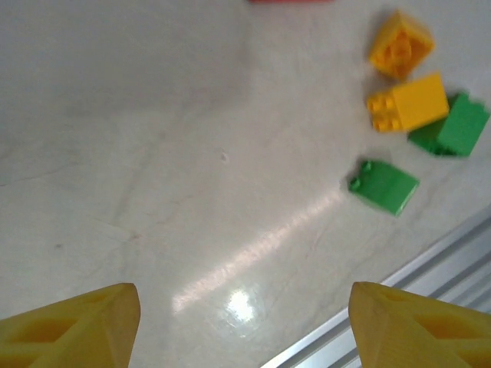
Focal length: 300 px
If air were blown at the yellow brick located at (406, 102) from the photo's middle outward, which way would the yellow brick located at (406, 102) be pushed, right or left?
right

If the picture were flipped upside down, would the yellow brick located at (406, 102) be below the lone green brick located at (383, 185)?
yes

